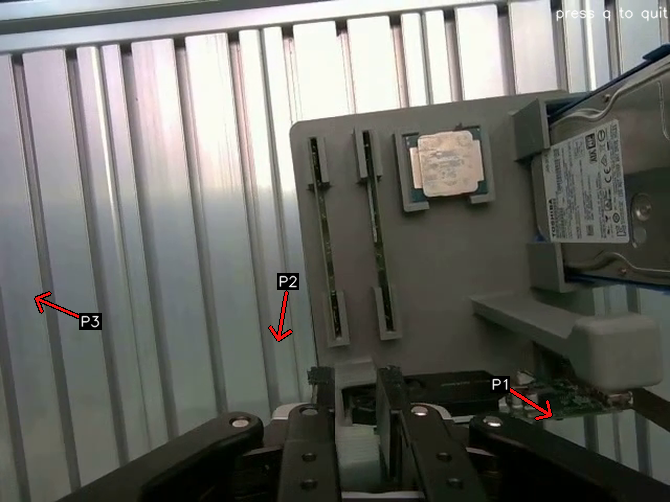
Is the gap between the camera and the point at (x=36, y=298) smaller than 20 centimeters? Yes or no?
No
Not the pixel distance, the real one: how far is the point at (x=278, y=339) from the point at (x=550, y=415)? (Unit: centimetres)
18.3 centimeters
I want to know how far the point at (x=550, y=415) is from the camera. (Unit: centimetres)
22.8 centimeters
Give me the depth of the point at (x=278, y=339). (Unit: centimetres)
30.8 centimeters
